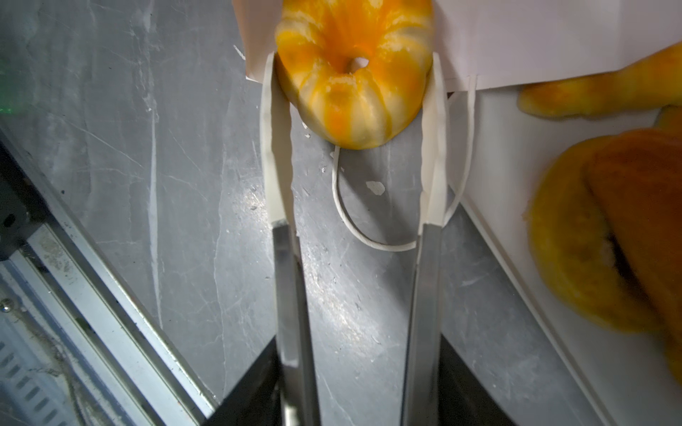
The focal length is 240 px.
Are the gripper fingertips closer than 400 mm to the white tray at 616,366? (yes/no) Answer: yes
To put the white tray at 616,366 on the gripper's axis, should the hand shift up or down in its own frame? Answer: down
